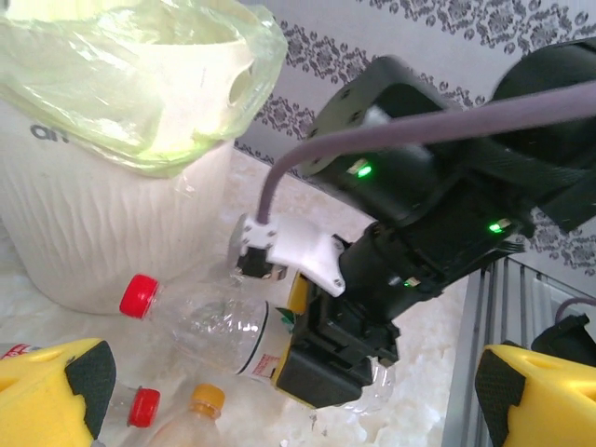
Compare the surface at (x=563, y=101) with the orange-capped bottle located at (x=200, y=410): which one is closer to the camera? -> I'd say the surface at (x=563, y=101).
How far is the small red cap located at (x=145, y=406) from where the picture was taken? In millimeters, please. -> The small red cap located at (x=145, y=406) sits about 306 millimetres away.
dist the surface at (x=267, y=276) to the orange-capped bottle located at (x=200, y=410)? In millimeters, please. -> It comes to 168 millimetres.
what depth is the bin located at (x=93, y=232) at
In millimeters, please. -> 315 millimetres or so.
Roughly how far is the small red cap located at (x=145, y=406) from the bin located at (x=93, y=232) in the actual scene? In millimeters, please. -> That's roughly 154 millimetres.
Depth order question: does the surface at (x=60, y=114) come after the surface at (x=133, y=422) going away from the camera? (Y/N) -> N
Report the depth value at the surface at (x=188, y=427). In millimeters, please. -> 321 millimetres from the camera.
